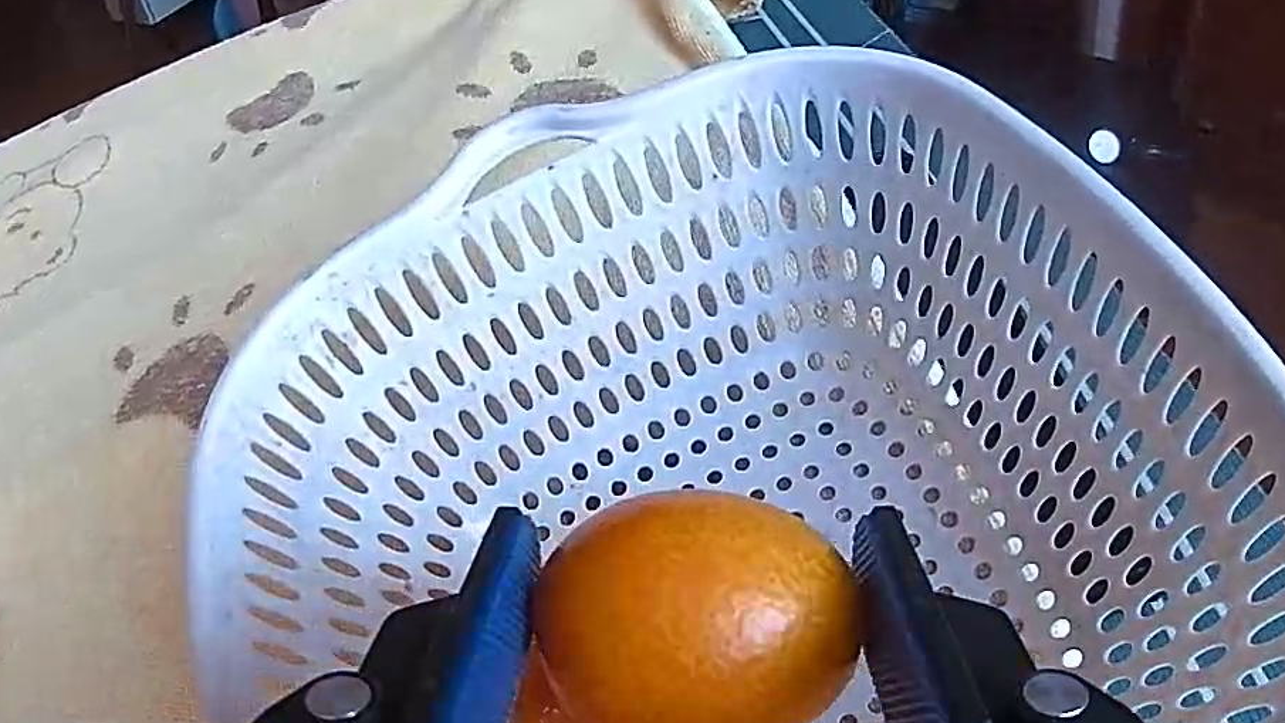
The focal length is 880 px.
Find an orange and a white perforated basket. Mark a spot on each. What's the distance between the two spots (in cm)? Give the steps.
Orange: pixel (695, 622), depth ≈ 10.0 cm
White perforated basket: pixel (821, 283), depth ≈ 20.3 cm
Gap across the image ≈ 5.3 cm
Depth gap = 20.3 - 10.0 = 10.3 cm
Distance = √(gap across the image² + depth gap²) = √(5.3² + 10.3²) = 11.6 cm
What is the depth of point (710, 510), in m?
0.11
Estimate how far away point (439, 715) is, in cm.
7.6
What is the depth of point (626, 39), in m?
0.35
